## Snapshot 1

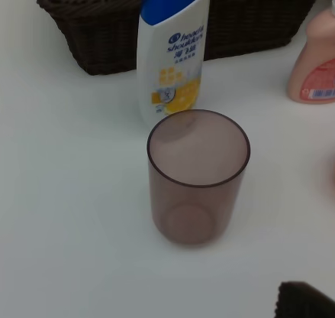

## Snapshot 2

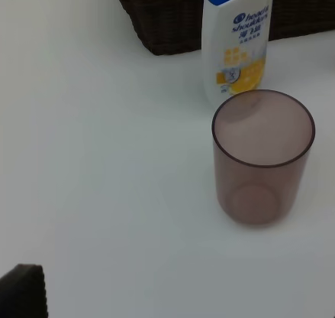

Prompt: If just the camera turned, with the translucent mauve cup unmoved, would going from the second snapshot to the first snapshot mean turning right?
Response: yes

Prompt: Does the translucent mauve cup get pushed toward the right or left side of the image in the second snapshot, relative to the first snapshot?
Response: right

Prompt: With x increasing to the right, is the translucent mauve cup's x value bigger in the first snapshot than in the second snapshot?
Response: no

